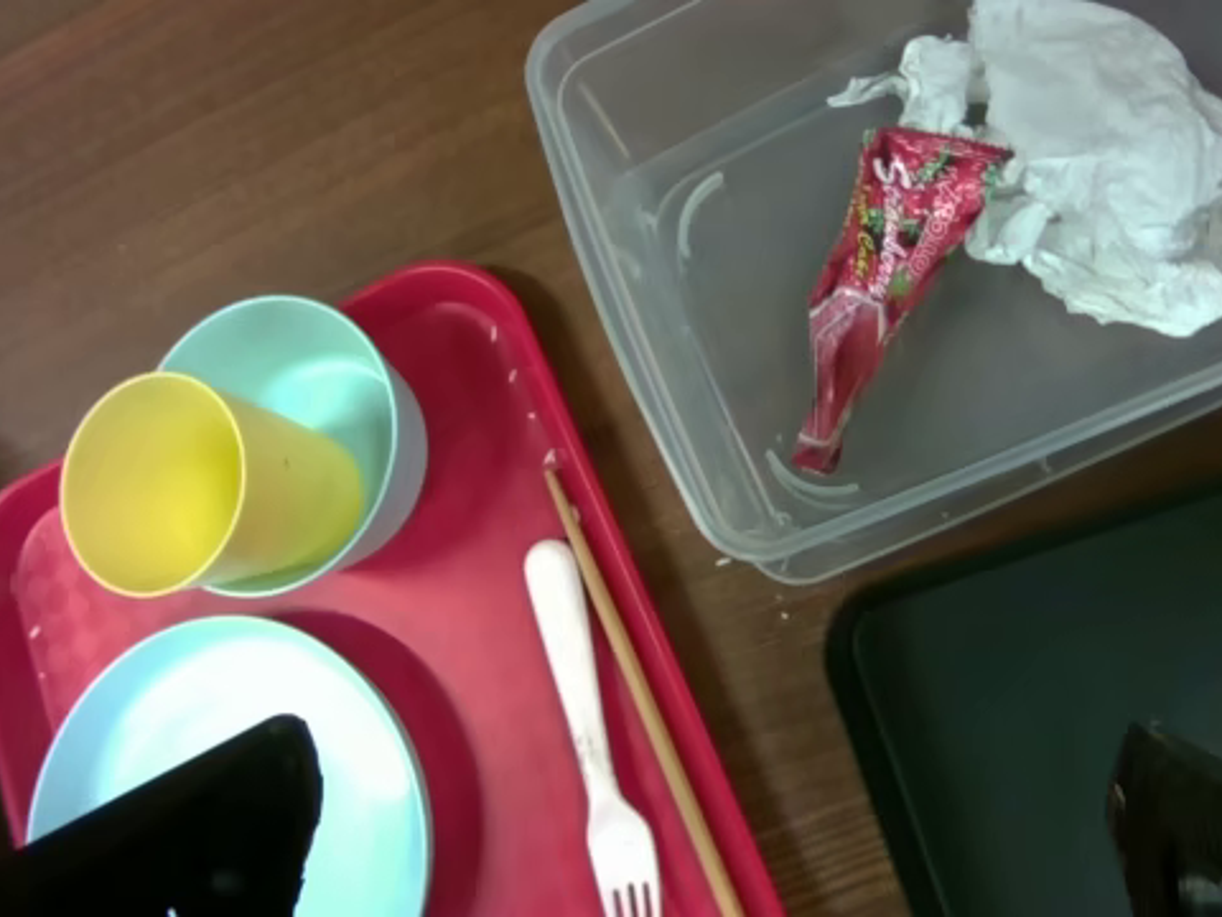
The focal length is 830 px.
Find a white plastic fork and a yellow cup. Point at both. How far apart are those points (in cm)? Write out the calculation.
White plastic fork: at (614, 826), depth ≈ 31.2 cm
Yellow cup: at (207, 492), depth ≈ 32.4 cm
Gap across the image ≈ 20.5 cm
Depth gap = 32.4 − 31.2 = 1.2 cm
Total distance = √(gap across the image² + depth gap²) = √(20.5² + 1.2²) = 20.5 cm
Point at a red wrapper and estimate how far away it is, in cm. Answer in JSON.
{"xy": [927, 174], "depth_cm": 30.8}
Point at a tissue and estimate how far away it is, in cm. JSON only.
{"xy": [1141, 215], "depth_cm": 25.7}
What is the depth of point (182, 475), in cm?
31.4
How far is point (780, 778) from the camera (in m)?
0.314
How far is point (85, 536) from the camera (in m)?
0.283
